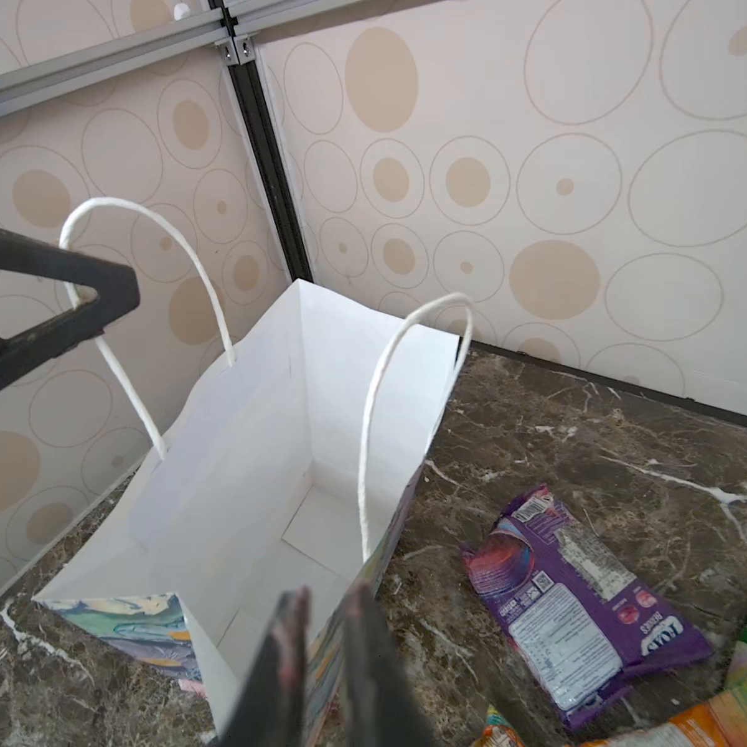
the bag at column 198, row 520 left/right of gripper ... Left
the purple packet left/right of gripper ... Right
measured depth of the bag at column 198, row 520 ... 0.284 metres
